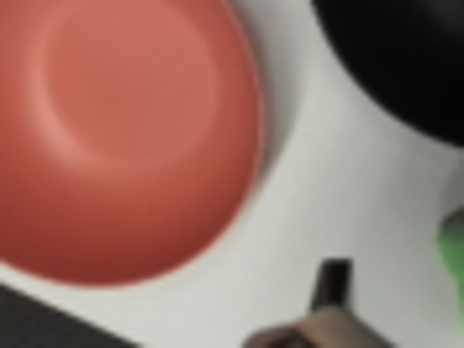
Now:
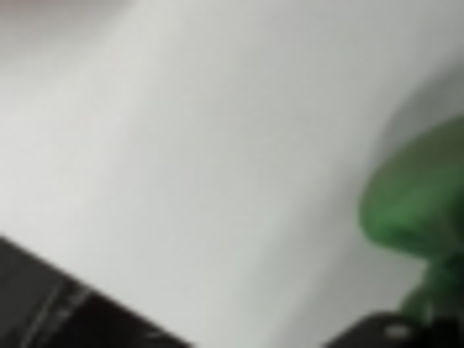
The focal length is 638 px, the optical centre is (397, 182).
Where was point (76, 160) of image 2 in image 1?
[220, 313]
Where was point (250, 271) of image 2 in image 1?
out of view
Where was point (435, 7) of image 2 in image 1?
[421, 204]
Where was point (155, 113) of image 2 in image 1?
[263, 282]
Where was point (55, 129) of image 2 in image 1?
[206, 297]
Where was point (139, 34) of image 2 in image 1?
[249, 239]
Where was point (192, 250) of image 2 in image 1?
out of view
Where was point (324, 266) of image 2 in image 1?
out of view
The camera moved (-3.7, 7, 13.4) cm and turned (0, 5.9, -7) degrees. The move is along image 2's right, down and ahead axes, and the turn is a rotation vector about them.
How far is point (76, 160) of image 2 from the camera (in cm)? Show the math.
In image 1: (220, 313)
Lens distortion: small
Corrected for the turn = (220, 313) rotated by (0, -5.9, 7) degrees = (132, 290)
Disparity in y = 290 - 160 = 130 px
Pixels from centre = 290 - 182 = 108 px
Depth = (focal length × move down - pixels from centre × move ahead) / disparity = (638 × 7 - 108 × 13.4) / 130 = (4466 - 1447.2) / 130 = 3018.8 / 130 = 23.2 cm
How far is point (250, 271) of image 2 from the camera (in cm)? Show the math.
In image 1: out of view, so can't triangulate
Depth by eye ≈ 24.0 cm
